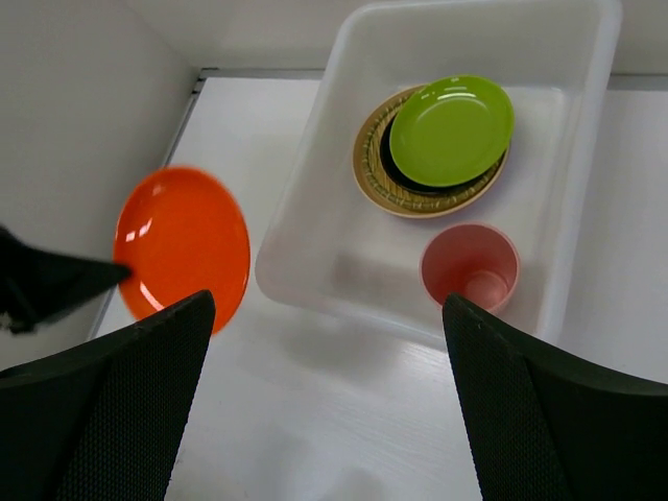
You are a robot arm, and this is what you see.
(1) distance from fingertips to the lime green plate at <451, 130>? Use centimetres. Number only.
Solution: 41.8
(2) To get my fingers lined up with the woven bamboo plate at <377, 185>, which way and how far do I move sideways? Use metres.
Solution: right: 0.047
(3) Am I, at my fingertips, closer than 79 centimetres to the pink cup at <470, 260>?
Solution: yep
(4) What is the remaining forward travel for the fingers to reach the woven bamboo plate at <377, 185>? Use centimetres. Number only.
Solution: 31.8
